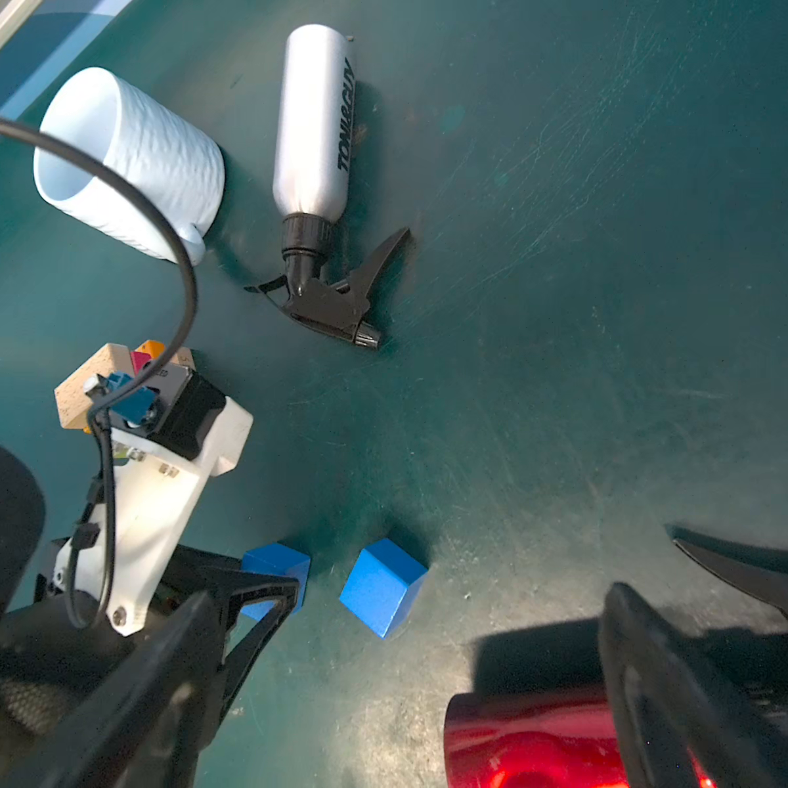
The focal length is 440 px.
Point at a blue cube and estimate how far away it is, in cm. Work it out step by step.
Position in the image: (386, 578)
Edge pixels: (354, 565), (409, 607)
Span in the image = sqrt((409 - 354)**2 + (607 - 565)**2) = 69 px
Physical span ~ 3.4 cm
Distance from the camera = focal length * physical span / span in the image = 440 * 3.4 / 69 = 21.7 cm
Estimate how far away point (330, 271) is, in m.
0.298
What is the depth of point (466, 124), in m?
0.273
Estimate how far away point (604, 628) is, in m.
0.095
